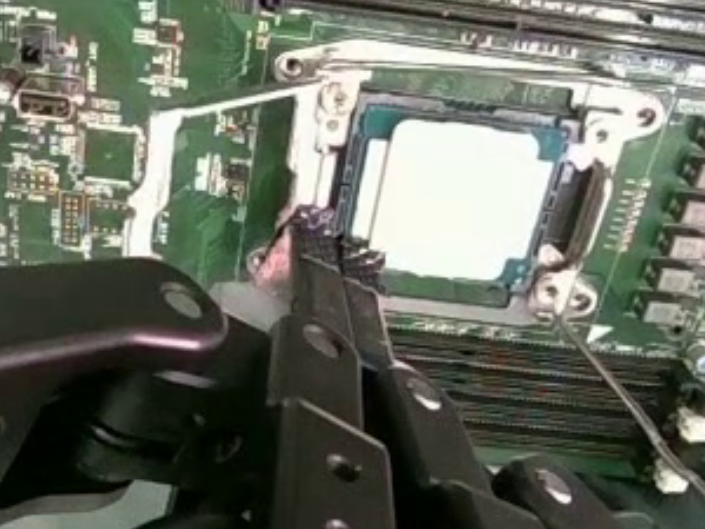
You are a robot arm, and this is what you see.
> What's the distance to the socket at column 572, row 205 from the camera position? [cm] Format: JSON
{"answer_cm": 26.7}
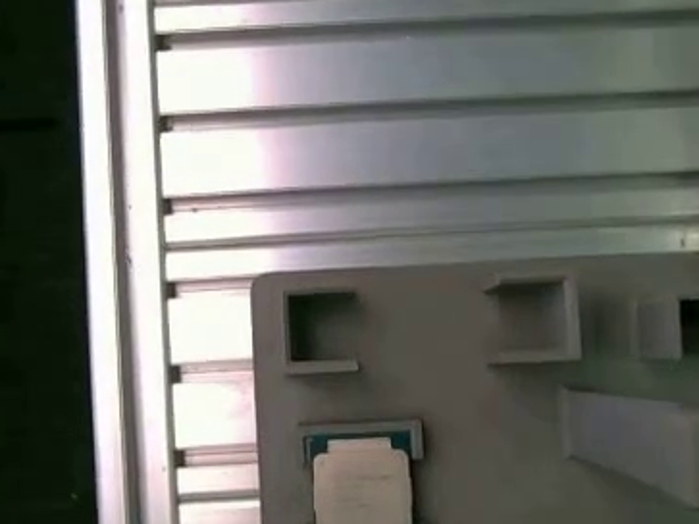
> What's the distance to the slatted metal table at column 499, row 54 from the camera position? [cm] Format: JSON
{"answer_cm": 37.9}
